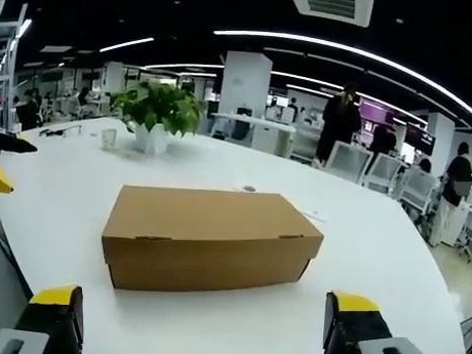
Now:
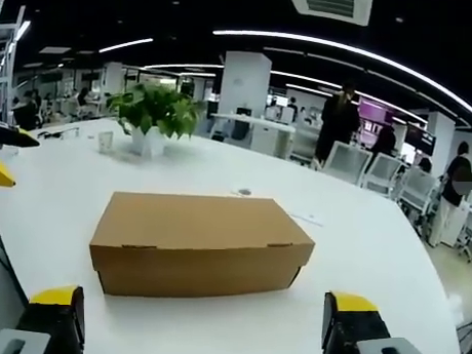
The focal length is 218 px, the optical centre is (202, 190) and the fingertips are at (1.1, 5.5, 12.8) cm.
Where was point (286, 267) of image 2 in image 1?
[296, 259]
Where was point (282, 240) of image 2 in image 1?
[293, 232]
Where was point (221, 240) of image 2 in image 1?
[232, 232]
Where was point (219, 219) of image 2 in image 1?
[228, 211]
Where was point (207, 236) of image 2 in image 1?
[219, 228]
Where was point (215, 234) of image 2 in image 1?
[227, 226]
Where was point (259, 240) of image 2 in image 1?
[270, 232]
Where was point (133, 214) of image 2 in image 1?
[144, 207]
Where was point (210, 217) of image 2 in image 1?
[220, 209]
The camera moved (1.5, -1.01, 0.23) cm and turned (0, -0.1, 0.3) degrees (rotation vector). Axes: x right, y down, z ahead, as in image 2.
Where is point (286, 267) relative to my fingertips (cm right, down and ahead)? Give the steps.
Match in image 1: (296, 259)
Lens distortion: large, but it has little effect on this depth
Without the rotation = (296, 259) rotated by (0, 0.1, -0.3) degrees = (297, 259)
Disparity in x = 297 - 286 = 11 px
Pixels from centre = 297 - 202 = 95 px
Depth = (focal length · move right - pixels from centre · move ahead) / disparity = (218 · 1.5 - 95 · 0.23) / 11 = (327 - 21.85) / 11 = 305.15 / 11 = 27.7 cm
Right of the camera ≈ 11.8 cm
Down from the camera ≈ 10.8 cm
From the fingertips = (right, down, depth) - fingertips = (11.8, 10.8, 27.7) - (1.1, 5.5, 12.8) = (10.7, 5.3, 14.9) cm
Would closing now pinch that exact spot? no
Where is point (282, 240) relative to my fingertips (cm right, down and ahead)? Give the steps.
Match in image 1: (293, 232)
Lens distortion: too large to triangulate
Depth ≈ 27.3 cm
Right of the camera ≈ 10.7 cm
Down from the camera ≈ 6.7 cm
From the fingertips = (right, down, depth) - fingertips = (10.7, 6.7, 27.3) - (1.1, 5.5, 12.8) = (9.6, 1.2, 14.5) cm
Would closing now pinch that exact spot? no
